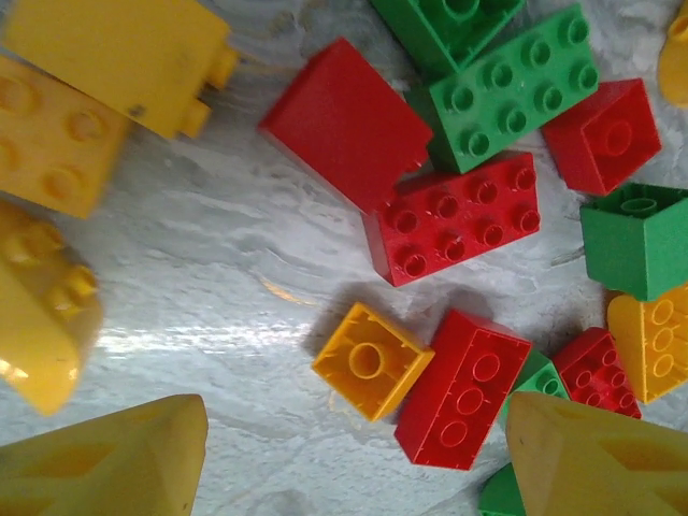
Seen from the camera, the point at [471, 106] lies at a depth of fourteen centimetres.
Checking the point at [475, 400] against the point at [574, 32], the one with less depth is the point at [574, 32].
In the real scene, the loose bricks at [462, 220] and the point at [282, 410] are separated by ten centimetres, point to point.
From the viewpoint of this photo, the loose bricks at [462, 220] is fifteen centimetres away.
